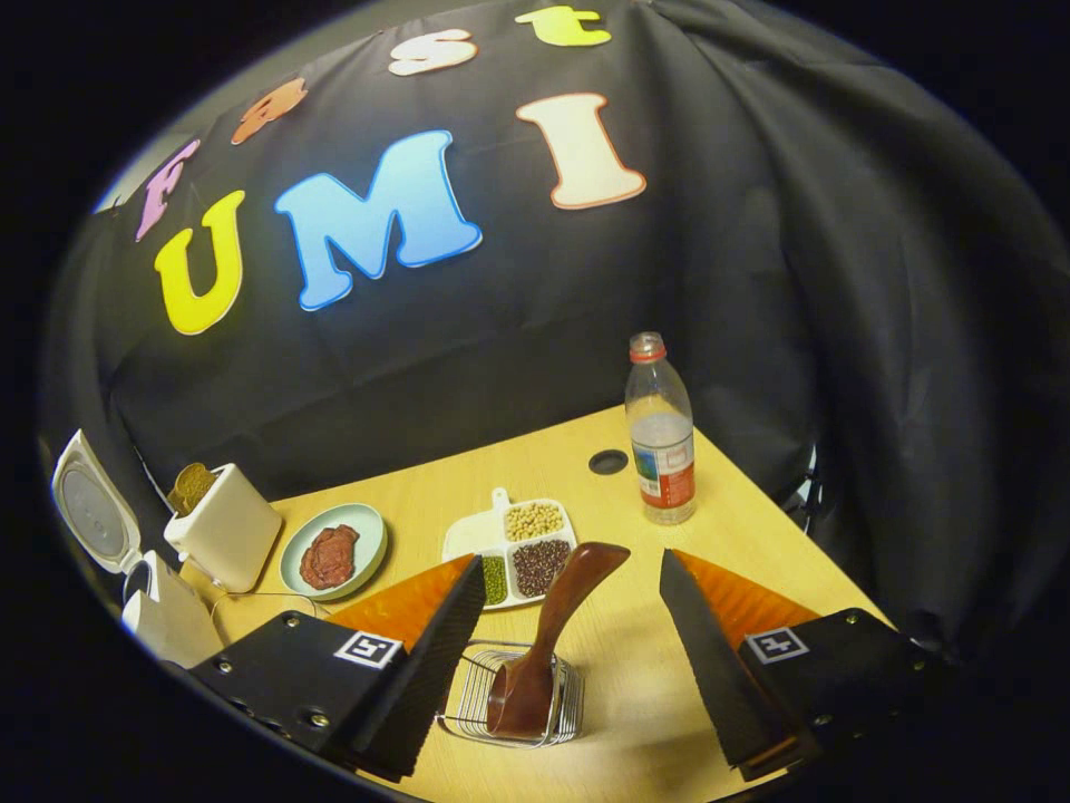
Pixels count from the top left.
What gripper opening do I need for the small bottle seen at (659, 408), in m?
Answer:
About 0.051m
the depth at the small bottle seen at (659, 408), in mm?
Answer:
About 277mm
